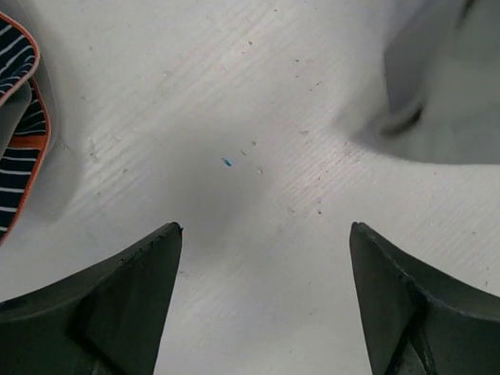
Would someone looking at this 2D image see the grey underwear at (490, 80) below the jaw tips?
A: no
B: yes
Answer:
A
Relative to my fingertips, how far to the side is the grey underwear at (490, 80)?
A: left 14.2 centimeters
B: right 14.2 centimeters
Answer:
B
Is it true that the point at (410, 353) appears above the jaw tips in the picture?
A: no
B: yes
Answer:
A
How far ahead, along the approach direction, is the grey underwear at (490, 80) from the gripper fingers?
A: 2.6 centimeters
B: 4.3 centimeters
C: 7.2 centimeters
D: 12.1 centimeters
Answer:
D
